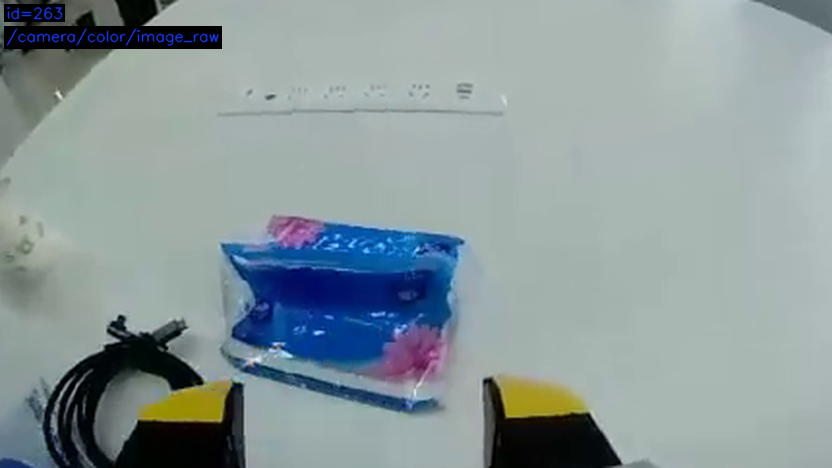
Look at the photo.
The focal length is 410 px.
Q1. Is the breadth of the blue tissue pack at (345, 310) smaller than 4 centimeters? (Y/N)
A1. N

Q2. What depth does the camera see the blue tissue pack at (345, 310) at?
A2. 20.7 centimeters

